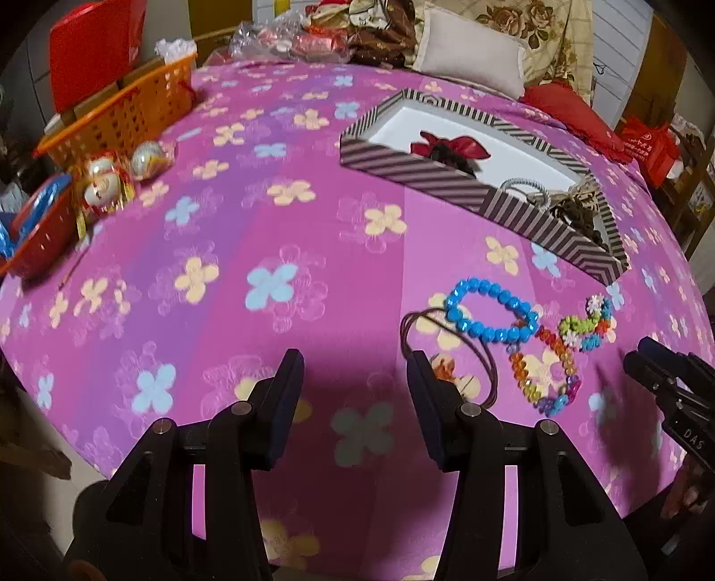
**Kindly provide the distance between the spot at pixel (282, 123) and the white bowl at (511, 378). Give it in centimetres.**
White bowl not found

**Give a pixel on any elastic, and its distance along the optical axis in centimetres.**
(447, 352), 16.5 centimeters

